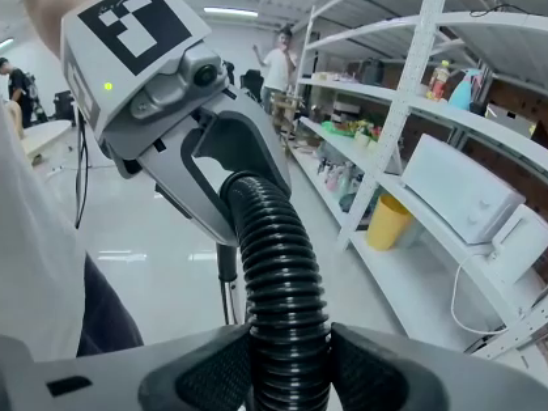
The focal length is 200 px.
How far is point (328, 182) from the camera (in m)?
1.647
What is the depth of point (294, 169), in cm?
230.7
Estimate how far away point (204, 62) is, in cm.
9.7
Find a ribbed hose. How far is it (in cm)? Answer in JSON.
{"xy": [285, 337], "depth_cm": 9.4}
